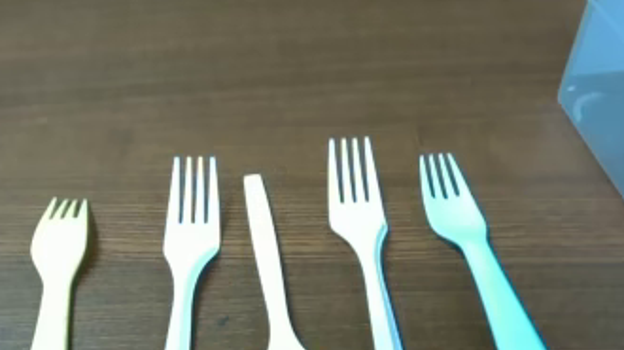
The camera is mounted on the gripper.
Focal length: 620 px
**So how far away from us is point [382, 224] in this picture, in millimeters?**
Approximately 302mm.

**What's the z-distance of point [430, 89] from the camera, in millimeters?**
It's roughly 392mm from the lens.

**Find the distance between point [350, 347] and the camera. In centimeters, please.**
It's 25.4cm away.

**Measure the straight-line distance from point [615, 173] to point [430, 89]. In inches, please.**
About 4.5in.

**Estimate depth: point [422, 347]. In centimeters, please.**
Point [422, 347] sits about 25.6cm away.

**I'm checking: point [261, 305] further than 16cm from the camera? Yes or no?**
yes

